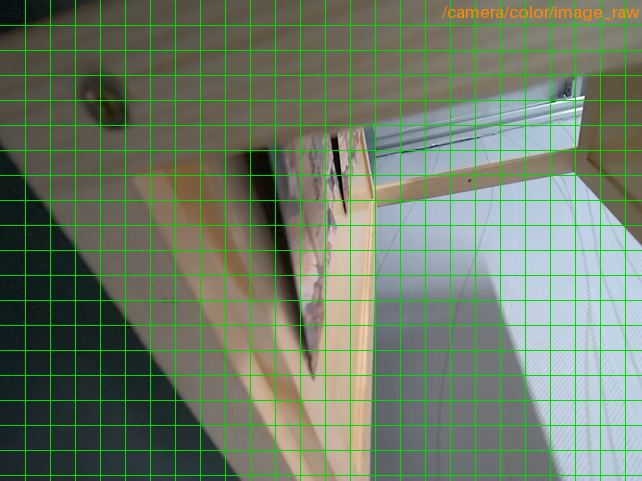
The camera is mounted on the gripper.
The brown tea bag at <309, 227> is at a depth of 5.1 inches.
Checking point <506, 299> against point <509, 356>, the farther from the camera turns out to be point <506, 299>.
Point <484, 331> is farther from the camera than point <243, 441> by 9.9 inches.
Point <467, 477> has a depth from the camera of 9.9 inches.
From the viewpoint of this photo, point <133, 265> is 2.9 inches away.
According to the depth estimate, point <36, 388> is 2.4 inches from the camera.
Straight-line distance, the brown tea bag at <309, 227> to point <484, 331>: 11.6 inches.
